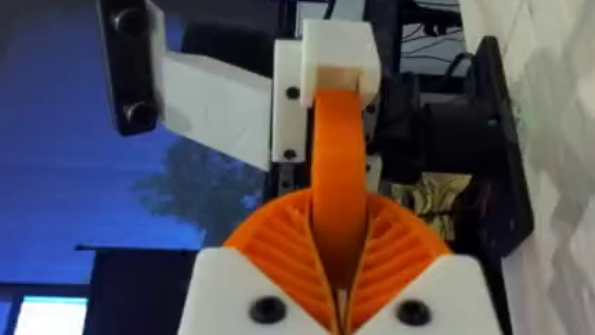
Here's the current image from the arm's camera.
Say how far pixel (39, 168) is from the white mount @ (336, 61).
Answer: approx. 2.79 meters
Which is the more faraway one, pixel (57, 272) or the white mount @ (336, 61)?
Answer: pixel (57, 272)
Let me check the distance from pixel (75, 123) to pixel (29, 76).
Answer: approx. 0.36 meters
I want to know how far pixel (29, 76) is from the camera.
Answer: approx. 2.79 meters
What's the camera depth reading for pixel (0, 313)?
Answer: approx. 2.49 meters
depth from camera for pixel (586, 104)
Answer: approx. 0.31 meters
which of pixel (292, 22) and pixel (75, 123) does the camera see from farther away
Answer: pixel (75, 123)
